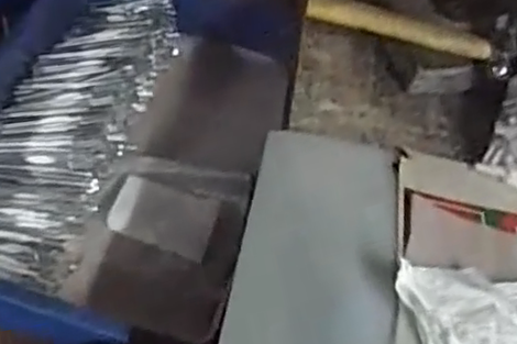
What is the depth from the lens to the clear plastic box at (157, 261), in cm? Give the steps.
Edge pixels: (181, 163), (134, 327)
Actual size across the line of sight ≈ 14.4 cm
Size in pixels = √((181 − 134)² + (327 − 163)²) = 171 px
Focal length ≈ 730 px
Depth = focal length × actual size / size in pixels = 730 × 14.4 / 171 = 61.5 cm
